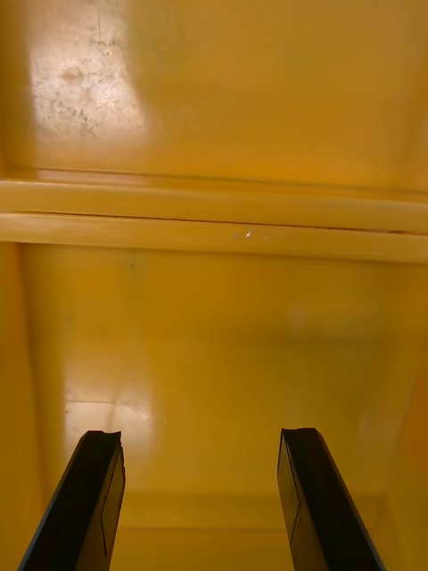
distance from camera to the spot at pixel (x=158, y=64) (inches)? Depth: 8.3 in.
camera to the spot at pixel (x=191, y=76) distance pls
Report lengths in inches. That's 8.4 in.
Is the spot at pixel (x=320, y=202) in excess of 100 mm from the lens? yes
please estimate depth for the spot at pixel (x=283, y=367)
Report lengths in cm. The spot at pixel (x=283, y=367) sits about 27.1 cm away.
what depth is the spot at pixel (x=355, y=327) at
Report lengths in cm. The camera is 26.3 cm from the spot at pixel (x=355, y=327).
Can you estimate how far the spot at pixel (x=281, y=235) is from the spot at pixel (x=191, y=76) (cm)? Straight line: 11.8 cm.
